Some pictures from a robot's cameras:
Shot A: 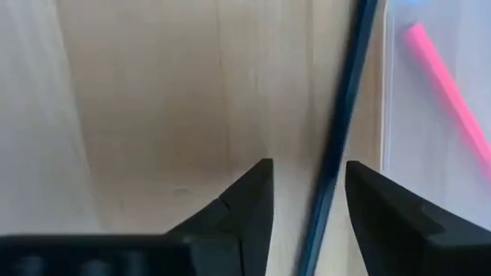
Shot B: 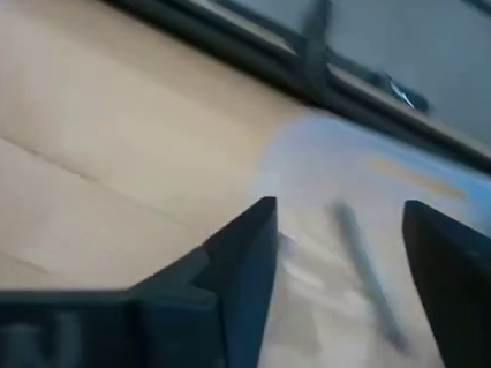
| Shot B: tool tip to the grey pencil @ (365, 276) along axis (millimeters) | 92 |
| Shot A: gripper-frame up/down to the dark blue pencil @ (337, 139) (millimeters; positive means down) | -11 |
